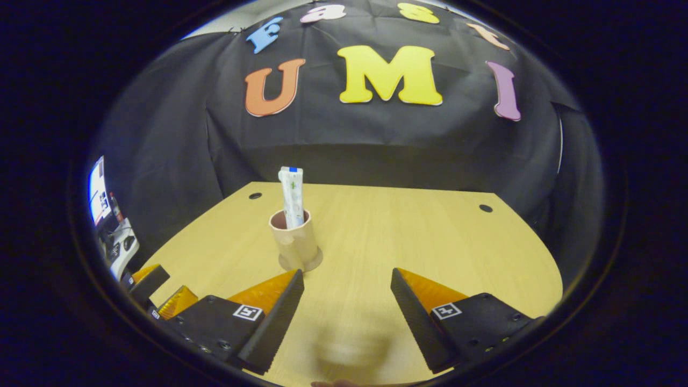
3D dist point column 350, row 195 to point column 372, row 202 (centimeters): 8
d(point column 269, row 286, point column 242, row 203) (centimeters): 56
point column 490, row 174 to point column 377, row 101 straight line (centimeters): 50
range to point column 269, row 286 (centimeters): 10
